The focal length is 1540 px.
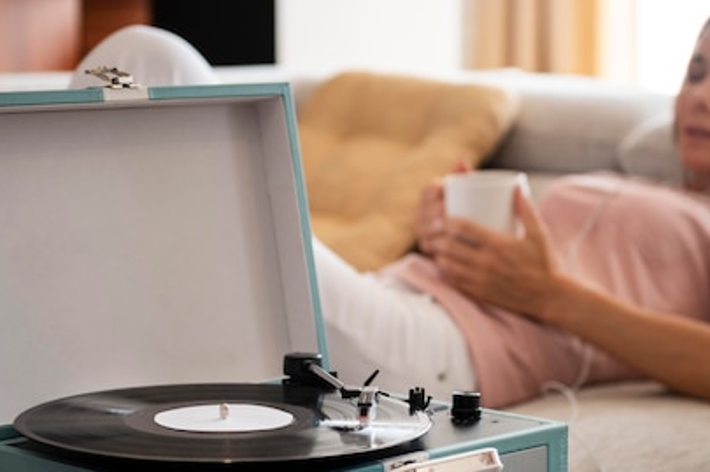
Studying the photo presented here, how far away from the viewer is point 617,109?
2.42 m

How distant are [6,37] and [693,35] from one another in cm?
213

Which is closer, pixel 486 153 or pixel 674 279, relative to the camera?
pixel 674 279

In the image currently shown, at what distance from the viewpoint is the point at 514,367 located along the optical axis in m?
1.95

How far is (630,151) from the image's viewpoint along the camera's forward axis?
2.32 m

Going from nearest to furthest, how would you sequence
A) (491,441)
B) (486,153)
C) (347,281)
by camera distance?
(491,441) < (347,281) < (486,153)

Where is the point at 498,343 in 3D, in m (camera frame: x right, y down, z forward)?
(0.18, 0.14, 1.96)

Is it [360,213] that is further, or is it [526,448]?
[360,213]

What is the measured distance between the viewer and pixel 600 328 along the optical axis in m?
1.91

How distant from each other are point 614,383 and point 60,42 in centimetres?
326

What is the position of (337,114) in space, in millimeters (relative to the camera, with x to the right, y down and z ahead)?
(-30, -210, 2697)

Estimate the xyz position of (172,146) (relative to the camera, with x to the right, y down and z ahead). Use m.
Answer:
(-0.15, -0.07, 1.30)

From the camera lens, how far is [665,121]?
7.58 ft

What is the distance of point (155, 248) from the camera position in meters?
1.29

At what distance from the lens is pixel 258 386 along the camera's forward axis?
3.91 feet

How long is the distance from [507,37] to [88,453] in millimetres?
3668

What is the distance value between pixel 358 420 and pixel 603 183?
1195mm

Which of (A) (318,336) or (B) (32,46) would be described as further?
(B) (32,46)

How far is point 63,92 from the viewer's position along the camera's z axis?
1145 millimetres

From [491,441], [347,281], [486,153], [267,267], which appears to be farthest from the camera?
[486,153]

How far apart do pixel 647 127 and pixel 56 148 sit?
129 centimetres

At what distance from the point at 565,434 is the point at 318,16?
11.8 feet

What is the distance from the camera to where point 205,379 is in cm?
131
